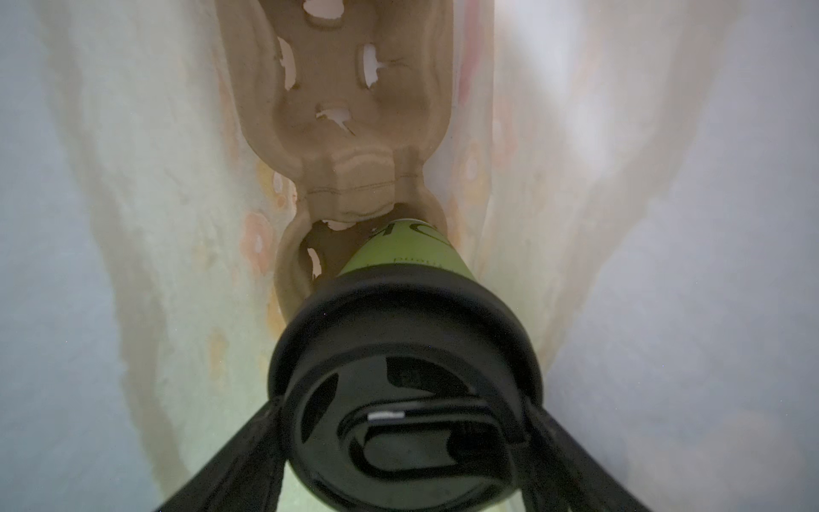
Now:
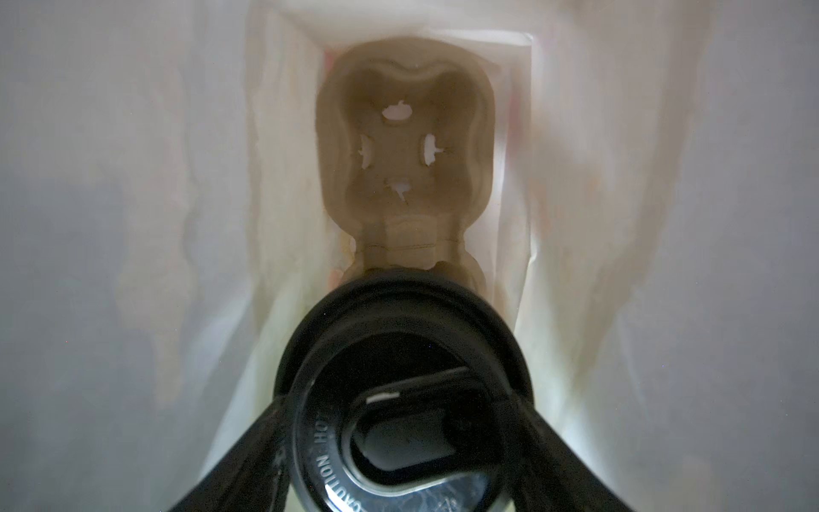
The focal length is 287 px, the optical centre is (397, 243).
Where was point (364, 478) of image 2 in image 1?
moved
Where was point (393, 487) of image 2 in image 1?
moved
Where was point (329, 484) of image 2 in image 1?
moved
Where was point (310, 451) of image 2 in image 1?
moved
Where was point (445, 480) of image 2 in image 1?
moved
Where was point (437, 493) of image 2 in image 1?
moved
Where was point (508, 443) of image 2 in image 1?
on the gripper
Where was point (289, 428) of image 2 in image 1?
on the gripper
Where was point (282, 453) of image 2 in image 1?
on the gripper
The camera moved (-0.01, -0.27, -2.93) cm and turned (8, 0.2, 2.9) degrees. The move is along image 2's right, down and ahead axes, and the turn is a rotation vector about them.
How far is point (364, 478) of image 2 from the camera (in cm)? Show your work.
Same point in image 1: it moved, so can't triangulate
Depth by eye ≈ 7.8 cm
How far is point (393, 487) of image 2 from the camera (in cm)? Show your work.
Same point in image 1: it moved, so can't triangulate
Depth by eye ≈ 7.7 cm
